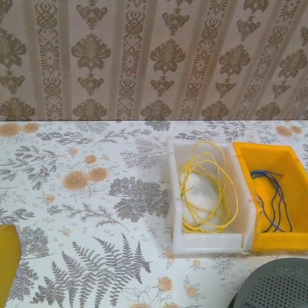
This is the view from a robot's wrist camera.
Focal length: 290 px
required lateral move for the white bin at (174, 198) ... Right.
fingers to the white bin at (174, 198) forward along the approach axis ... 10.5 inches.
